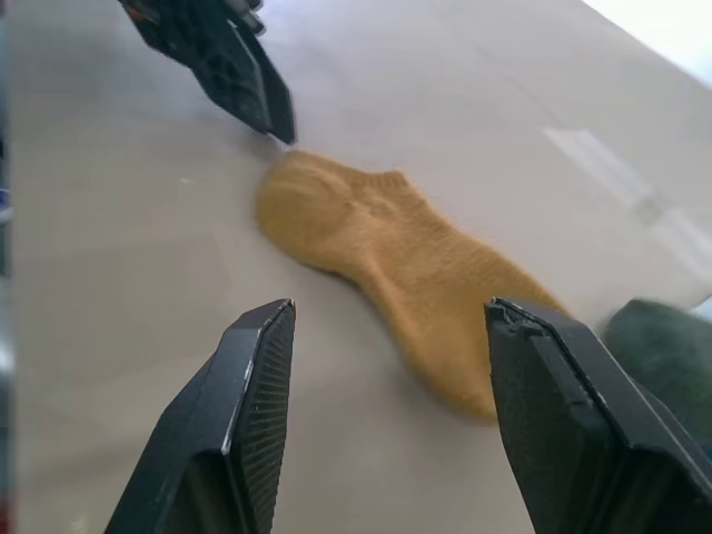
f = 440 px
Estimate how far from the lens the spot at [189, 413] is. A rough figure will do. 6 centimetres
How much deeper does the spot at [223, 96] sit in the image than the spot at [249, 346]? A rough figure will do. 16 centimetres
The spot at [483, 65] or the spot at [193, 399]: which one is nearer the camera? the spot at [193, 399]
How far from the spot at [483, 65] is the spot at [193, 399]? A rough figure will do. 44 centimetres
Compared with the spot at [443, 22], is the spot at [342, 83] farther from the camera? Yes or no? no
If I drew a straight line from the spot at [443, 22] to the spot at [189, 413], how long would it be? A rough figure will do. 50 centimetres
